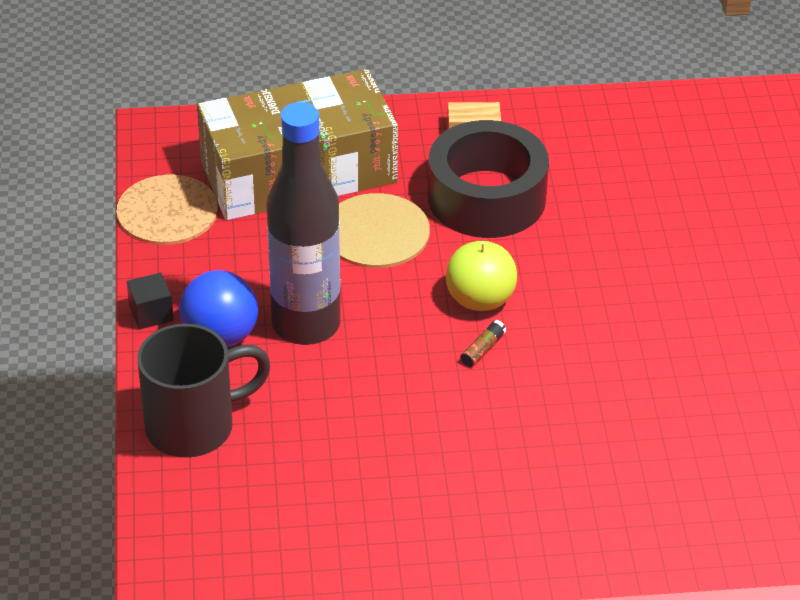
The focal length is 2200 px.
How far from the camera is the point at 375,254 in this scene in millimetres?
1967

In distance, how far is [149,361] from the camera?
1.792 meters

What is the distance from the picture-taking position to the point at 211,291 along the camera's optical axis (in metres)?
1.843

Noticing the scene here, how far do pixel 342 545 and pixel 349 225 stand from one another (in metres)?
0.370

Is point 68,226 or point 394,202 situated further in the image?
point 68,226

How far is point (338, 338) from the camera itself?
1.896 m

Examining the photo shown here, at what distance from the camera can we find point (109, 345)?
2.735m

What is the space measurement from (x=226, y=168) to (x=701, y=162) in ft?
1.479

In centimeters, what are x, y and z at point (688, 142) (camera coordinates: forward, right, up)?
(208.8, 27.4, 15.0)

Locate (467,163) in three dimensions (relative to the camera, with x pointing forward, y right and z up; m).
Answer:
(2.043, 0.063, 0.127)

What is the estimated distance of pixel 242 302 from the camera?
6.065ft

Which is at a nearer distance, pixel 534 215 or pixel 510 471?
pixel 510 471

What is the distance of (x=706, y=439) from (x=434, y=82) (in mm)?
1382

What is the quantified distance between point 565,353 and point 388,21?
1414 mm

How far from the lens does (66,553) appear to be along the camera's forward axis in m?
2.497

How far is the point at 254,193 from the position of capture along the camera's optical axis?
1.992 m

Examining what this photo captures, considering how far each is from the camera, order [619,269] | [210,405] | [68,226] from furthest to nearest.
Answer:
[68,226], [619,269], [210,405]

